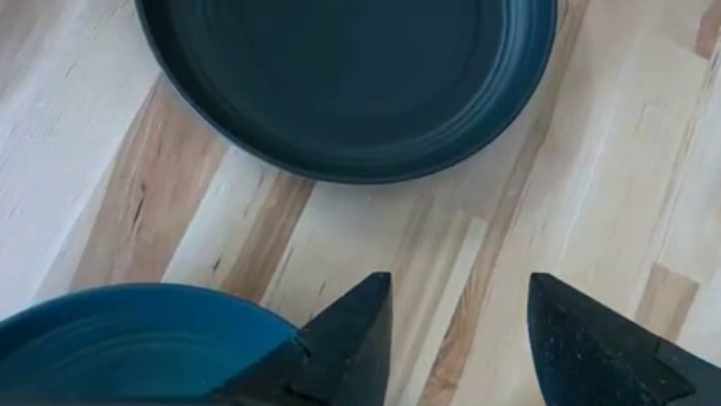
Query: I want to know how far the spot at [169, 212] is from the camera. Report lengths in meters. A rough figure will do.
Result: Approximately 0.25 meters.
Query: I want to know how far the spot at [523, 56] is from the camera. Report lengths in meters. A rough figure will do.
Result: Approximately 0.26 meters.
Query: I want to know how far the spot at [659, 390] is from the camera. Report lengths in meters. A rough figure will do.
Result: Approximately 0.06 meters.
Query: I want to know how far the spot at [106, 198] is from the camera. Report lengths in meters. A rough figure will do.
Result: Approximately 0.25 meters.
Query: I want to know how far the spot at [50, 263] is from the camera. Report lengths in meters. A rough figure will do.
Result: Approximately 0.24 meters.
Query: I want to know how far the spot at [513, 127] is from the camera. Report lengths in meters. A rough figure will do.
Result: Approximately 0.27 meters.
